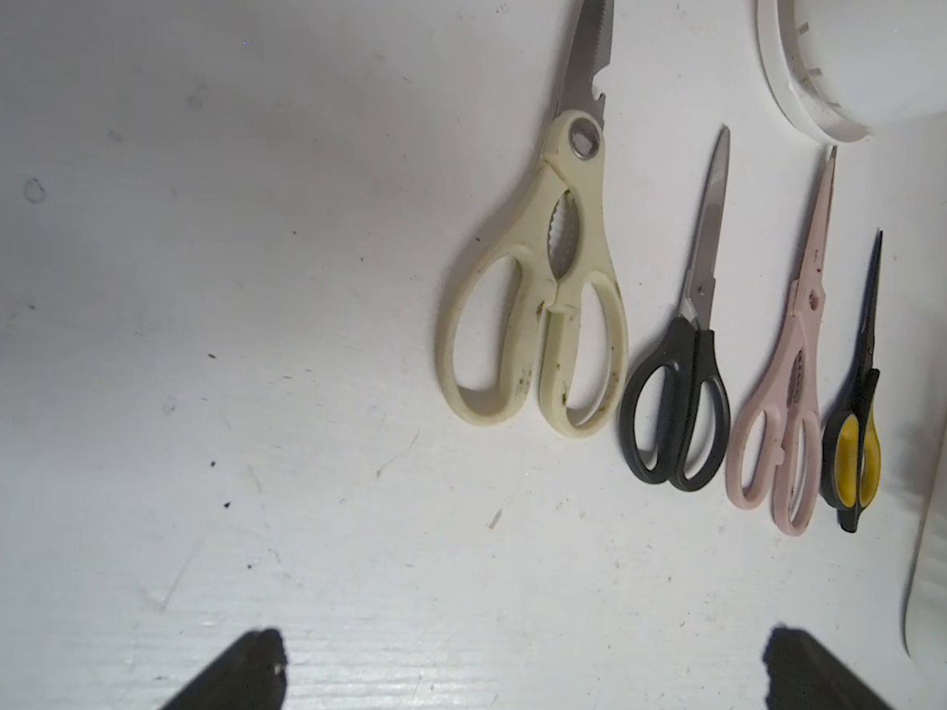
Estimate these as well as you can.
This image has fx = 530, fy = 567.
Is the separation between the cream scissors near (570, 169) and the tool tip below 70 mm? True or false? false
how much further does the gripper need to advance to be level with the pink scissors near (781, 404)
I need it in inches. 7.3
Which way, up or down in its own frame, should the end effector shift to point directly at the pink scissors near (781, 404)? down
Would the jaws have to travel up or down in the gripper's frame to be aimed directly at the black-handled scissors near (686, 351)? down
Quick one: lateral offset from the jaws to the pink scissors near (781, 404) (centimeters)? right 13.9
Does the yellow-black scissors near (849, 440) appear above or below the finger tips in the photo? above
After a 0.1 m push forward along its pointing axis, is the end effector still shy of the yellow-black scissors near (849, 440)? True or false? true
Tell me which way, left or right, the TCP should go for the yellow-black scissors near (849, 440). right
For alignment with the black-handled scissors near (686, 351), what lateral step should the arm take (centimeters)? right 7.4
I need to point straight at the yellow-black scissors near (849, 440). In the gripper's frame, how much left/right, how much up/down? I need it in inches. right 7.8; down 4.2
